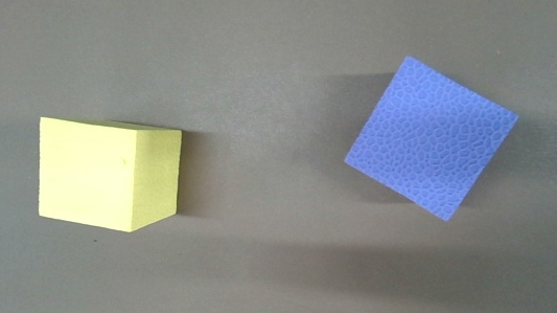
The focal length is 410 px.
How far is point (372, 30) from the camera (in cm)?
24.8
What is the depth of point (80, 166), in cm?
23.2
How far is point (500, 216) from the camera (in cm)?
25.1
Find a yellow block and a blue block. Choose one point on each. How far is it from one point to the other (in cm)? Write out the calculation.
Yellow block: at (109, 173), depth ≈ 23.0 cm
Blue block: at (431, 135), depth ≈ 19.5 cm
Difference across the image ≈ 17.2 cm
Depth difference = 23.0 - 19.5 = 3.5 cm
Straight-line distance = √(difference across the image² + depth difference²) = √(17.2² + 3.5²) = 17.6 cm
